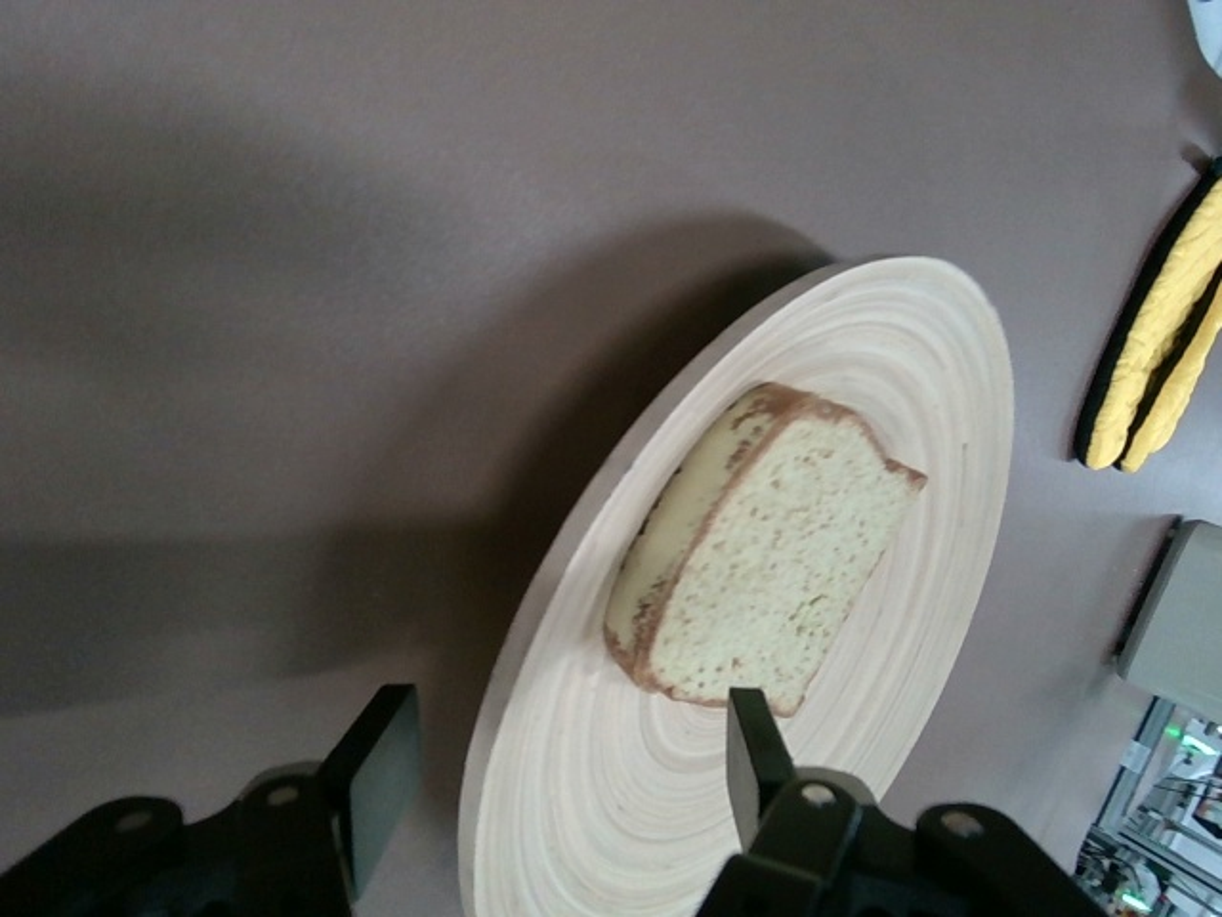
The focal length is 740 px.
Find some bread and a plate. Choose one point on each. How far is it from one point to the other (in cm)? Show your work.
Bread: pixel (764, 562), depth ≈ 23.9 cm
Plate: pixel (898, 383), depth ≈ 28.8 cm
Difference across the image ≈ 8.9 cm
Depth difference = 28.8 - 23.9 = 4.9 cm
Total distance = sqrt(difference across the image^2 + depth difference^2) = sqrt(8.9^2 + 4.9^2) = 10.2 cm
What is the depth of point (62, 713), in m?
0.148
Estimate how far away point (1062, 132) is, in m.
0.375
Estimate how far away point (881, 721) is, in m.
0.378
